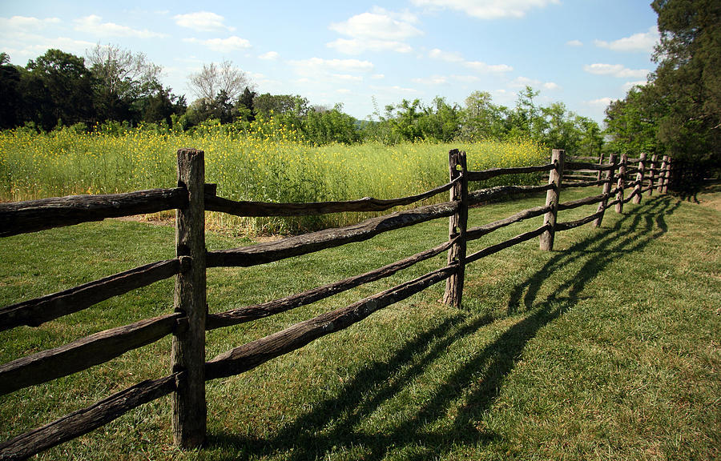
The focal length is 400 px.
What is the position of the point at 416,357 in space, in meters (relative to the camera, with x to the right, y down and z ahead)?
(0.50, 1.12, 3.55)

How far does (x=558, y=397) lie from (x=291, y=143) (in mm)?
8900

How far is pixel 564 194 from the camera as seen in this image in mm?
15805

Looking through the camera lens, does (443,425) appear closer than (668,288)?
Yes

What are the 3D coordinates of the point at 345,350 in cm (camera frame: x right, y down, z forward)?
(-13, 109, 363)

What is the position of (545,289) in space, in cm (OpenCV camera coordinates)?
(241, 77, 523)

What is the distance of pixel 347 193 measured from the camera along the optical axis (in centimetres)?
901

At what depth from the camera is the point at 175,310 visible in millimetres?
2266

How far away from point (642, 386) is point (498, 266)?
297 centimetres

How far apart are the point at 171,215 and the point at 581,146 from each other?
24638 millimetres

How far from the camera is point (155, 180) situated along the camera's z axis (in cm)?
928

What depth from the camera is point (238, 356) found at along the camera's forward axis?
2510 millimetres

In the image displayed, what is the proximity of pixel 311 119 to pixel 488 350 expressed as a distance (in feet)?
61.6

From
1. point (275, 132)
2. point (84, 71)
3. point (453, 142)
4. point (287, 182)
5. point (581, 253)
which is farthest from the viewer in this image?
point (84, 71)

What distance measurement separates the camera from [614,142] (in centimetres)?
2311

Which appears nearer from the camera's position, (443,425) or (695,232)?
(443,425)

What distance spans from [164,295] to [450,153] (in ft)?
12.1

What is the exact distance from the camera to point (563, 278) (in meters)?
5.62

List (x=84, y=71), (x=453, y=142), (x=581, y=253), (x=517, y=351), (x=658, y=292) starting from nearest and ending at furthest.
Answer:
1. (x=517, y=351)
2. (x=658, y=292)
3. (x=581, y=253)
4. (x=453, y=142)
5. (x=84, y=71)

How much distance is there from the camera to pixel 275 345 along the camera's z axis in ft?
8.75

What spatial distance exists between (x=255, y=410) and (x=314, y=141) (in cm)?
1751

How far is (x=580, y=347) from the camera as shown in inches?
149

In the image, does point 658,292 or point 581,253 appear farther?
point 581,253
